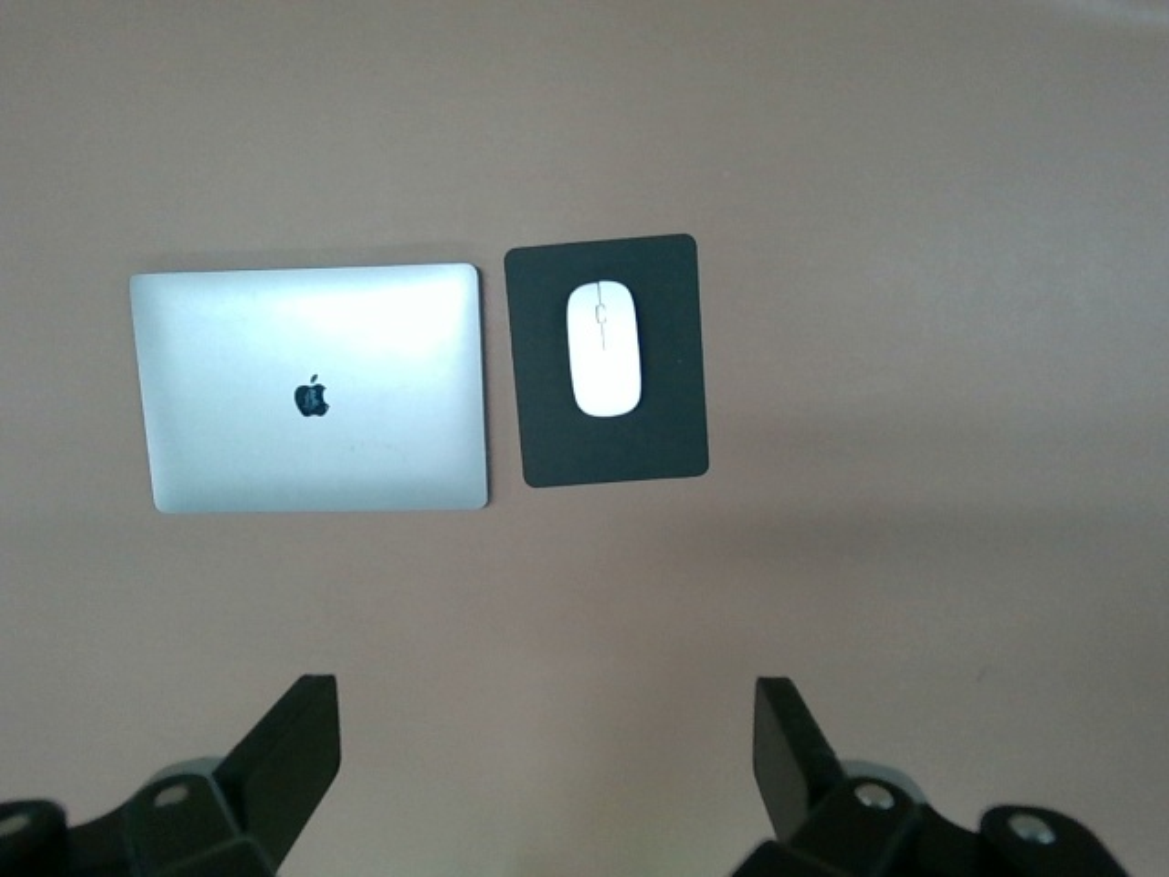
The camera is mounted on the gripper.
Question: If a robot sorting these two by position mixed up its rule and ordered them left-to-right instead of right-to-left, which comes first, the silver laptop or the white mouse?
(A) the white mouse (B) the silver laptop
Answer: (B) the silver laptop

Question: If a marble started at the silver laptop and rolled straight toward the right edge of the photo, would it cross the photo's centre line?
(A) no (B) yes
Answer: (B) yes

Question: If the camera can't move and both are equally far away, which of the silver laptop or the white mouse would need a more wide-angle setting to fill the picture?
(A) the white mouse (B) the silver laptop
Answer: (B) the silver laptop

